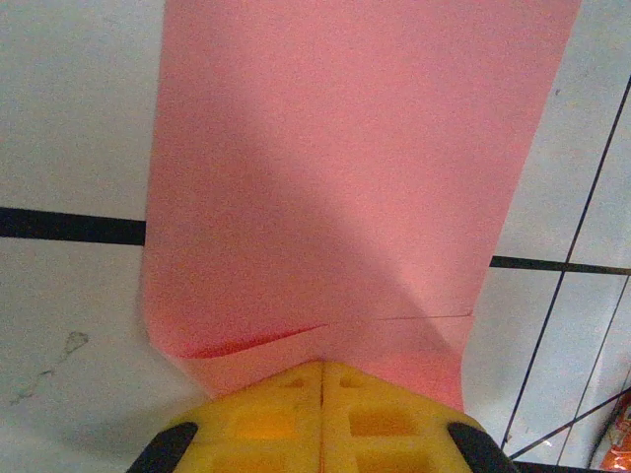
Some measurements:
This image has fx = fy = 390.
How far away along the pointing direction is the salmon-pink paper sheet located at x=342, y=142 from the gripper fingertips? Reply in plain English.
The remaining forward travel before the fingers are even with the salmon-pink paper sheet located at x=342, y=142 is 1.1 cm.

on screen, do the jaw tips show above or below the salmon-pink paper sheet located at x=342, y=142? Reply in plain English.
The jaw tips appear below the salmon-pink paper sheet located at x=342, y=142 in the image.

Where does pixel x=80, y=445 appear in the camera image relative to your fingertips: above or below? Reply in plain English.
Pixel x=80, y=445 appears below the fingertips in the camera image.

